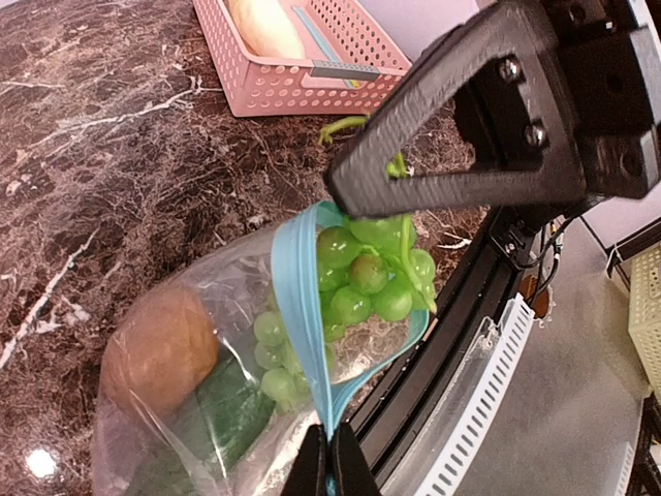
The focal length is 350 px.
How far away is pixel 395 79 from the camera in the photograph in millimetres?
362

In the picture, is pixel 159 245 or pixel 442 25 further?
pixel 442 25

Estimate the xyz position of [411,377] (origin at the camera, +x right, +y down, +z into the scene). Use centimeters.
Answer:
(7.7, 11.1, 28.5)

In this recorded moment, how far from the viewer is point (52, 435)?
16.5 cm

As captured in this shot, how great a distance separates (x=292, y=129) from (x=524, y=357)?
361 mm

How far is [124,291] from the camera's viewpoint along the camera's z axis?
23.0 centimetres

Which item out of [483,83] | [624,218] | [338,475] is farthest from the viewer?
[624,218]

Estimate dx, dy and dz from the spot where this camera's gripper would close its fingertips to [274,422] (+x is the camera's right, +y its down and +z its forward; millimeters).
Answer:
(-32, 53, 107)

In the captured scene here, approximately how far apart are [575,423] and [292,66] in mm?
525

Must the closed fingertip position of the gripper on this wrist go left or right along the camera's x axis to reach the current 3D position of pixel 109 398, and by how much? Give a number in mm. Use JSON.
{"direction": "left", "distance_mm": 139}

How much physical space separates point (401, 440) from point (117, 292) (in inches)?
9.81

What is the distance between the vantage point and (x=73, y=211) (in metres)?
0.237

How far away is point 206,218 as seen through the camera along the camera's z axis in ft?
0.920

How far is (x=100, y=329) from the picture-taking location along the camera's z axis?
21.2 cm

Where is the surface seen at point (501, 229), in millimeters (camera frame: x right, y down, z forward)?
(230, -24, 413)

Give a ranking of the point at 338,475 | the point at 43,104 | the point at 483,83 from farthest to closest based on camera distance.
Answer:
the point at 43,104 > the point at 483,83 > the point at 338,475

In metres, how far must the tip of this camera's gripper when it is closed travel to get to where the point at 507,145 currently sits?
0.104

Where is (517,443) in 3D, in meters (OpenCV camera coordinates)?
(0.204, 0.202, 0.291)

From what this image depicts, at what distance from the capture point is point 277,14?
0.355m

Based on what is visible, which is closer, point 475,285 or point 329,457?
point 329,457

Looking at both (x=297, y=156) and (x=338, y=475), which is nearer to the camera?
(x=338, y=475)

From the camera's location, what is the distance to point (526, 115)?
0.282ft

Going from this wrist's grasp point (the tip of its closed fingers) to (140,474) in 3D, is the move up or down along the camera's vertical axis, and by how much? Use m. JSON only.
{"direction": "down", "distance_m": 0.089}

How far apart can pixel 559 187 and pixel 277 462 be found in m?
0.219

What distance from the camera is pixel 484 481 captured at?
26.1 centimetres

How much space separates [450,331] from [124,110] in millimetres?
388

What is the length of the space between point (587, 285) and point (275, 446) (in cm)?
54.1
